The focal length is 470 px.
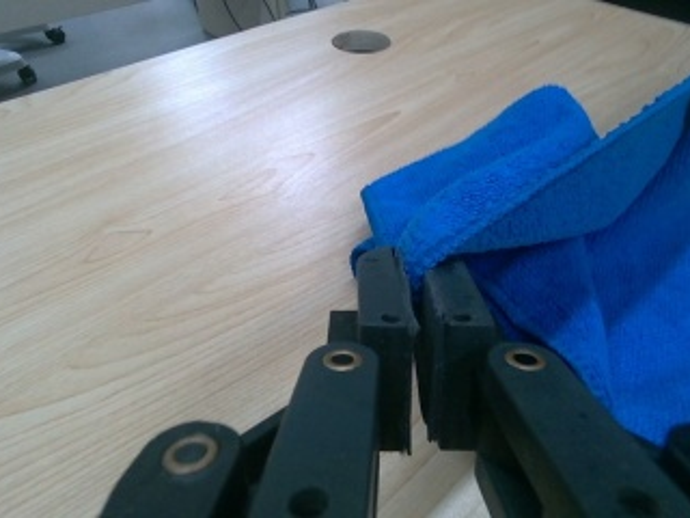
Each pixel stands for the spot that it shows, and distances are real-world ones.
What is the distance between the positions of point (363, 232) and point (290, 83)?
16.4cm

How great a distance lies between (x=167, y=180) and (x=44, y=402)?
0.425ft

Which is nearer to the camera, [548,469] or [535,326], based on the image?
[548,469]

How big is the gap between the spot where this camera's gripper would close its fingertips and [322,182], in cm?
15.0

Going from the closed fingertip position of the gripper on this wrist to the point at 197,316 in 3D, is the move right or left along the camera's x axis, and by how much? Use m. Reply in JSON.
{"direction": "left", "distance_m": 0.073}

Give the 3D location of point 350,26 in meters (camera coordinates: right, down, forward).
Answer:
(0.005, -0.204, 0.411)

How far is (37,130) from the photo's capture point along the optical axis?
29.3cm

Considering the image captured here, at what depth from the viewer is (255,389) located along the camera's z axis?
16.8 cm

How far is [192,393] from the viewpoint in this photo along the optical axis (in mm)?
168

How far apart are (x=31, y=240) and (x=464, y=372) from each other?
0.736ft

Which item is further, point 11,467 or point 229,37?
point 229,37

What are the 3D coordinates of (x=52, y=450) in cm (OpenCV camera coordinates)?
(-9.5, 6.2, 15.4)

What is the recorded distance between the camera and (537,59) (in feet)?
1.188

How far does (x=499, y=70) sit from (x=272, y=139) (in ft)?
0.610

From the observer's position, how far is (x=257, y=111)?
307 millimetres

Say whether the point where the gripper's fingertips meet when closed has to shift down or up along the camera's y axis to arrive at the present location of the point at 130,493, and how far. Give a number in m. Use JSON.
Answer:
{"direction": "down", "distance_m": 0.018}

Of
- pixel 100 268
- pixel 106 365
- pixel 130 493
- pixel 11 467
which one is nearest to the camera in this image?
pixel 130 493

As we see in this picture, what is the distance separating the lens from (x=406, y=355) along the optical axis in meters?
0.079

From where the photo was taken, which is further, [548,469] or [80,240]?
[80,240]

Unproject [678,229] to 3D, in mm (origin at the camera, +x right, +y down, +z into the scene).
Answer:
(148, -13, 202)

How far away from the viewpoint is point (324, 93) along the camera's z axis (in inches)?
12.70

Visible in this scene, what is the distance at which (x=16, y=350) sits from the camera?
0.181 m

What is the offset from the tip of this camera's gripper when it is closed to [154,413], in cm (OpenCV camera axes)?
(-7.9, 4.6, 4.9)

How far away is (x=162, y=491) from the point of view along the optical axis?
2.02 inches

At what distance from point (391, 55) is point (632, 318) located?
27.4 centimetres

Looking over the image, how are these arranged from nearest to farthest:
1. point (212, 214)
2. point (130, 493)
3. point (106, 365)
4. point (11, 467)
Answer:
point (130, 493) → point (11, 467) → point (106, 365) → point (212, 214)

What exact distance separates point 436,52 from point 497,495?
367mm
